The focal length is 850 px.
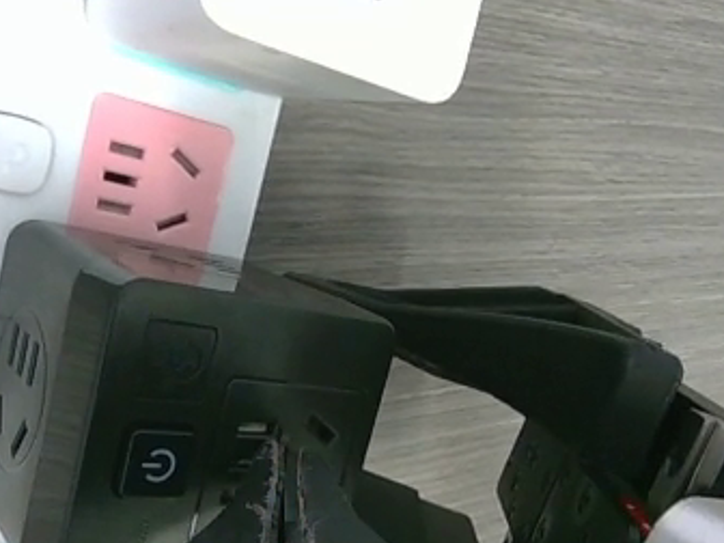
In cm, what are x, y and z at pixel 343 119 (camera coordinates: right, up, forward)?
(-0.6, 4.3, 24.8)

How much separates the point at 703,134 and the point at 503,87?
110 mm

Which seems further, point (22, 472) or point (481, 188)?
point (481, 188)

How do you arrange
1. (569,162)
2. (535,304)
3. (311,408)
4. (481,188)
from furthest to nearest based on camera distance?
1. (569,162)
2. (481,188)
3. (535,304)
4. (311,408)

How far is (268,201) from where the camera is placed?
23.9cm

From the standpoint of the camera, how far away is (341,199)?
253 mm

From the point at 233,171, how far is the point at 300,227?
2.01 inches

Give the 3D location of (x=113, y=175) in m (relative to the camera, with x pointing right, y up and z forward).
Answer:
(-0.053, 0.020, 0.181)

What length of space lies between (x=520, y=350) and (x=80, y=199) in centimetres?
9.8

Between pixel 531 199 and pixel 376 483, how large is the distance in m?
0.12

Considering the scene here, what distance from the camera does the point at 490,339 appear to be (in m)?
0.18

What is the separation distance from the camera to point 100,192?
0.18 meters

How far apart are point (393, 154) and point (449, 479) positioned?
0.12 meters

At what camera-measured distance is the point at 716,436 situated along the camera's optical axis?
6.27 inches

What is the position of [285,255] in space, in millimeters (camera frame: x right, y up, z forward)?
(-22, 4, 245)

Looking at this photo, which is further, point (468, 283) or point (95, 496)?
point (468, 283)

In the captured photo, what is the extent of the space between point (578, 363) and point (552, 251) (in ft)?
0.49

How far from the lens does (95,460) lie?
129 mm

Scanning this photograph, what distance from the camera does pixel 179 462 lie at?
13.8 centimetres

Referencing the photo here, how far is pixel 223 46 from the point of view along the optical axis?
145 mm

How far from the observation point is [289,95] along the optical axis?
0.615 ft

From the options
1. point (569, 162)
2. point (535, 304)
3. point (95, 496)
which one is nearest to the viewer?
point (95, 496)

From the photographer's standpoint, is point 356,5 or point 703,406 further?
point 703,406
